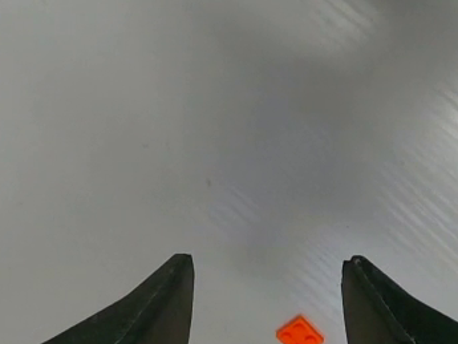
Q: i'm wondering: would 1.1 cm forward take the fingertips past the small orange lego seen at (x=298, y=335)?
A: no
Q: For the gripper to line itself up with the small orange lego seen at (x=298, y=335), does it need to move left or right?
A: right
